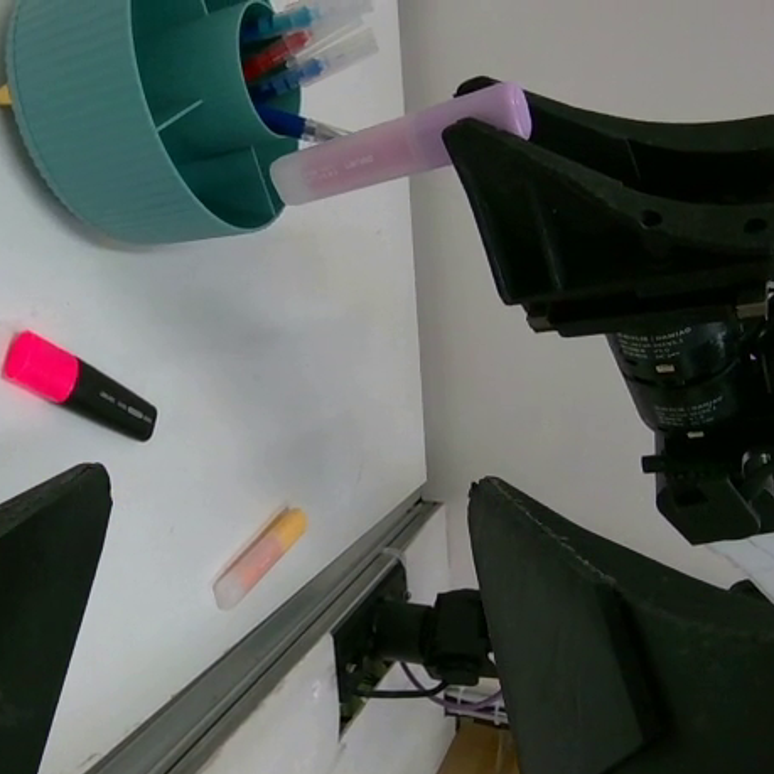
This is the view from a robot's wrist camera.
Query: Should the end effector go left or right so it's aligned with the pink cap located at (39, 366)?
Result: Left, I think.
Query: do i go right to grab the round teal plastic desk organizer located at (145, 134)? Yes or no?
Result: No
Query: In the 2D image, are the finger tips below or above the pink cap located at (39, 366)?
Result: The finger tips appear below the pink cap located at (39, 366) in the 2D image.
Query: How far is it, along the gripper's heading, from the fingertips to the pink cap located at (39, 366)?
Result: I'd say 0.140 meters.
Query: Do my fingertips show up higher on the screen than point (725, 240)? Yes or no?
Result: No.
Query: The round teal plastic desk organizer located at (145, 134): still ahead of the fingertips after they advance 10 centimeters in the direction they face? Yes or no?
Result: Yes
